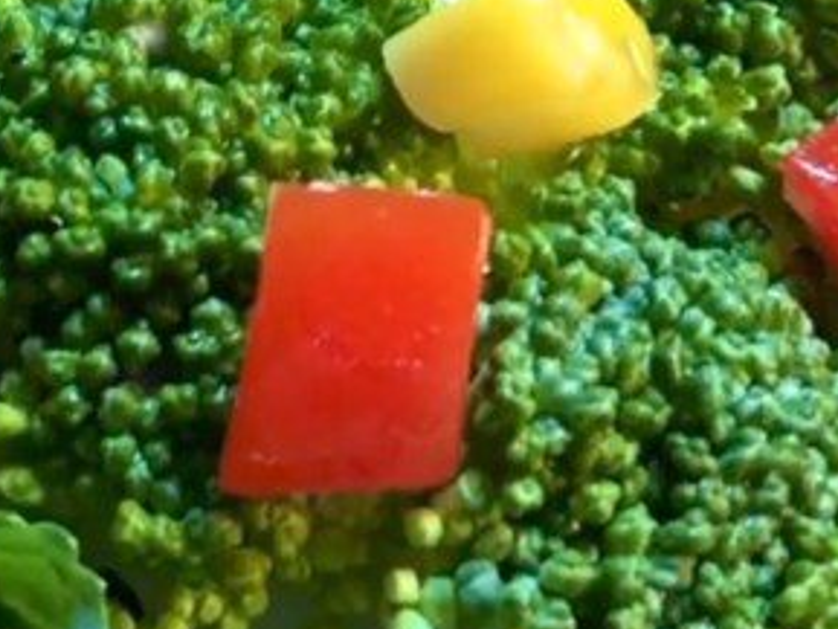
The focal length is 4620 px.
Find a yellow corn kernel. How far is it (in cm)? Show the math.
Position in the image: (529, 59)
Endpoints: (392, 79), (653, 42)
Span in the image = √((653 - 392)² + (79 - 42)²) = 264 px
True span ≈ 1.0 cm
Distance from the camera = focal length × true span / span in the image = 4620 × 1.0 / 264 = 17.5 cm
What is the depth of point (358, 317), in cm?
17.3
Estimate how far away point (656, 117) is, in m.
0.18
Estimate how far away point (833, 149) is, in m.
0.18
